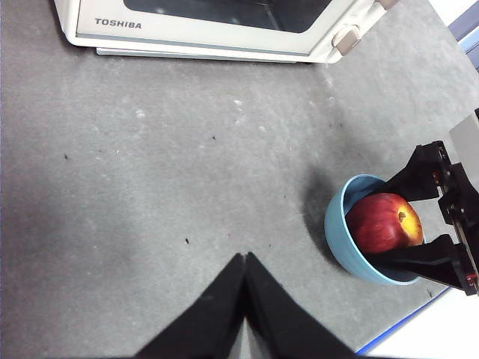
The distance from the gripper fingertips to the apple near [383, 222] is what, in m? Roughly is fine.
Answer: About 0.26 m straight-line.
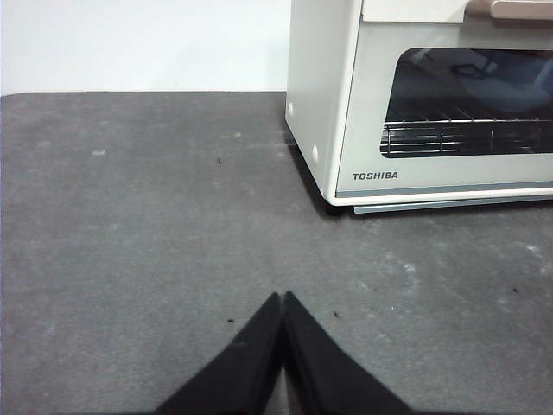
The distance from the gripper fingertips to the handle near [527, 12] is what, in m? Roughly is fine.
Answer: About 0.26 m straight-line.
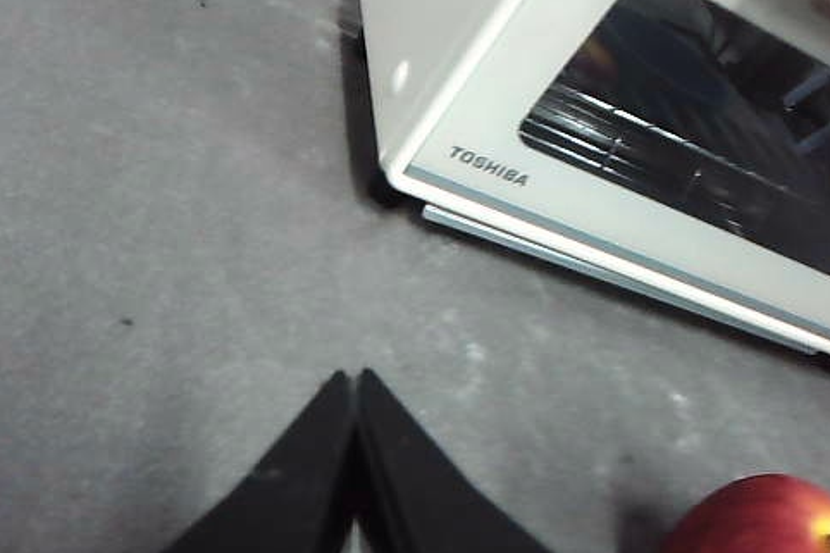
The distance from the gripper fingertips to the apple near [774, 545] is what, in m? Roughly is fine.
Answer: About 0.20 m straight-line.
